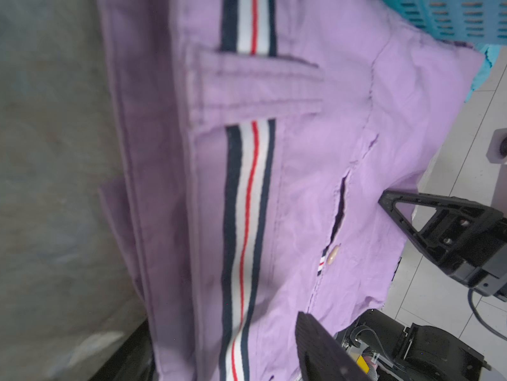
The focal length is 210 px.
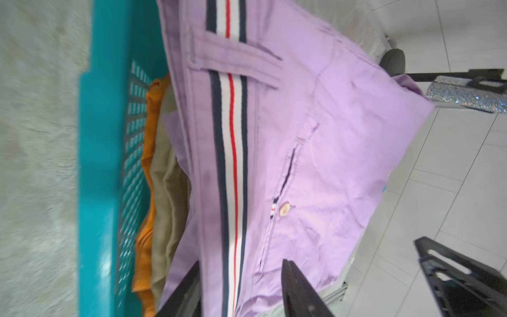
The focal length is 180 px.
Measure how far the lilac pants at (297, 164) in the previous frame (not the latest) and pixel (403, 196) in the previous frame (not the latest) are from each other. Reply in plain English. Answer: My estimate is 214mm.
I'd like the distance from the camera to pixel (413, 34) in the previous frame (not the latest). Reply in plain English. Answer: That's 144mm.
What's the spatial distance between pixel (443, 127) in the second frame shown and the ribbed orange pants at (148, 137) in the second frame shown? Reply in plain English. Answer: I get 855mm.
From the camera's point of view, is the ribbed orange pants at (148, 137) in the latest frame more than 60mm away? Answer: yes
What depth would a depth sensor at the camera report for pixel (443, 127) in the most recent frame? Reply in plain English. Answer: Around 588mm.
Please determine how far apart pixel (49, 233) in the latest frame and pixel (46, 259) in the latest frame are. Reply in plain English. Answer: I'd say 27mm.
